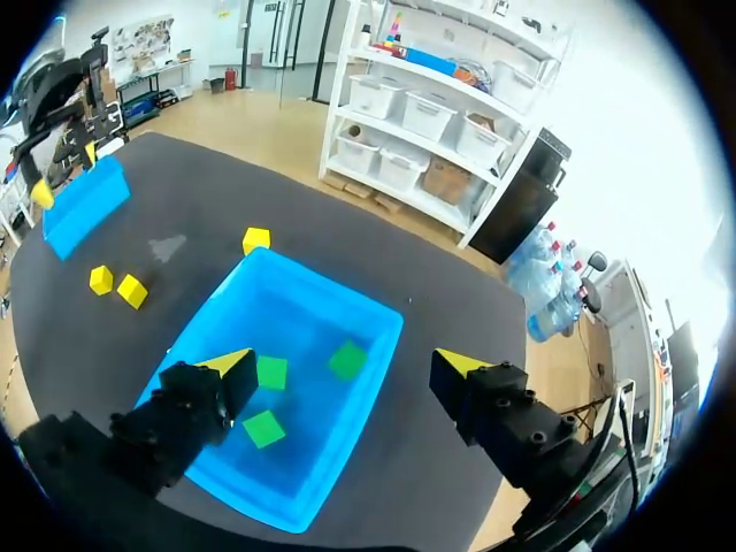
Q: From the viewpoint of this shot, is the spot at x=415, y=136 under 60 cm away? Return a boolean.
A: False
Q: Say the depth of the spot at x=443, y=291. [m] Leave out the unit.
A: 0.350
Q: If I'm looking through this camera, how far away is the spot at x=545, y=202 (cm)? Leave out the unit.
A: 105.6
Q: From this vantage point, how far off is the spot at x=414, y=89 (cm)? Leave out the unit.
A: 120.2
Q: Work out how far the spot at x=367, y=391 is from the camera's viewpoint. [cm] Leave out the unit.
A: 18.4
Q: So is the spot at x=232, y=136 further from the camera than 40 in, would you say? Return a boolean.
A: True
